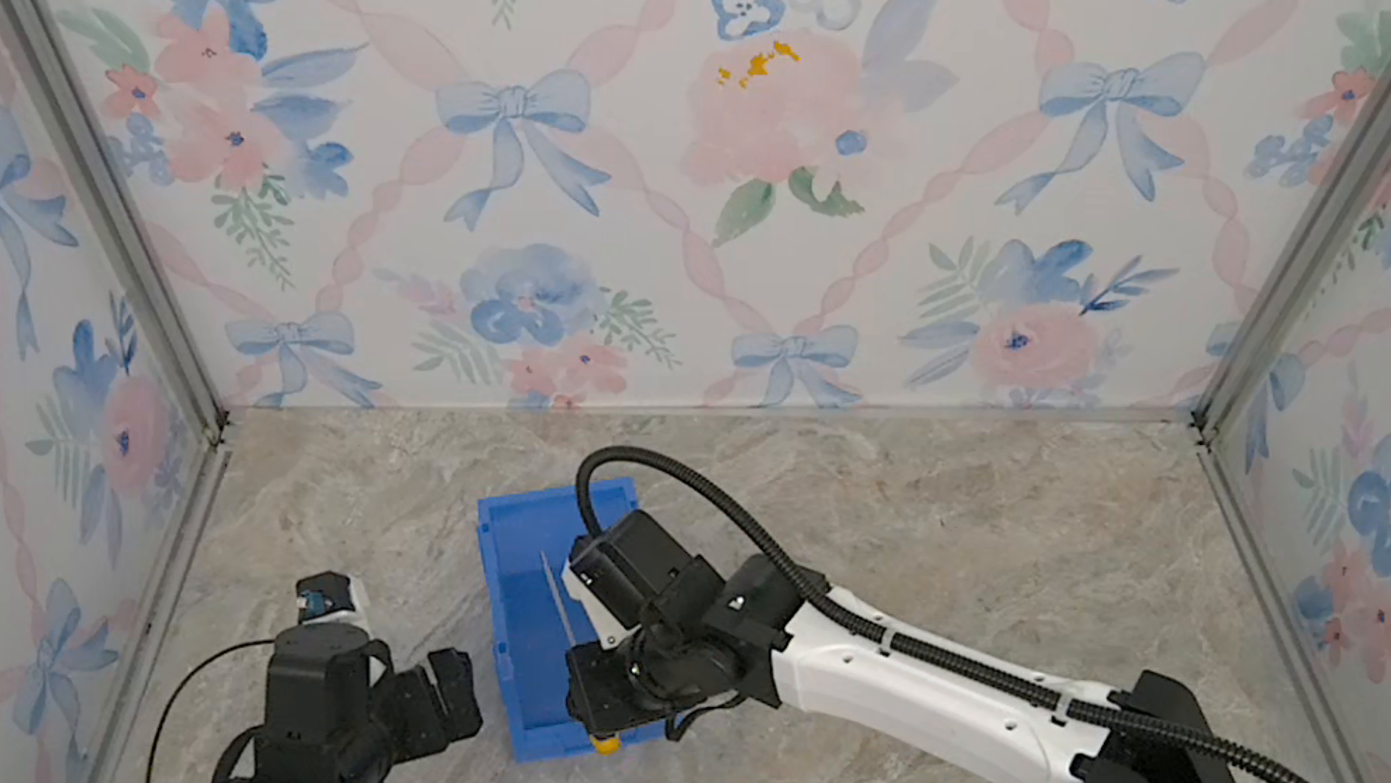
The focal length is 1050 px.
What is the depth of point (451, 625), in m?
1.045
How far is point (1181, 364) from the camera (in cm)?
121.2
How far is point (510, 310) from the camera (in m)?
1.153
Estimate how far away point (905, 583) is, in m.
1.080
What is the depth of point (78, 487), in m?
1.006
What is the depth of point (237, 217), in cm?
105.9
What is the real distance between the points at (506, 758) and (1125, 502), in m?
0.717
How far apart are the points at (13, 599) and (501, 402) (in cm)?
54.7
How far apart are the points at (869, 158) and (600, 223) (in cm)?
27.2
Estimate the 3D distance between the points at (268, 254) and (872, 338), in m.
0.659
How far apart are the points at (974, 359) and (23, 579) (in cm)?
98.9
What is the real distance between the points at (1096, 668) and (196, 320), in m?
1.010
